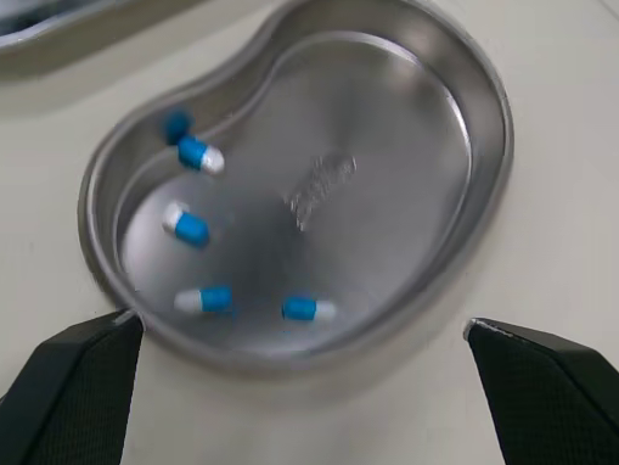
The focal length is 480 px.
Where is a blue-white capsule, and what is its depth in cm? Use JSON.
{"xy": [297, 309], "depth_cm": 16.6}
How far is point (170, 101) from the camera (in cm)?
16.2
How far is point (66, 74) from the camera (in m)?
0.181
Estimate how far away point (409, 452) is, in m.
0.146
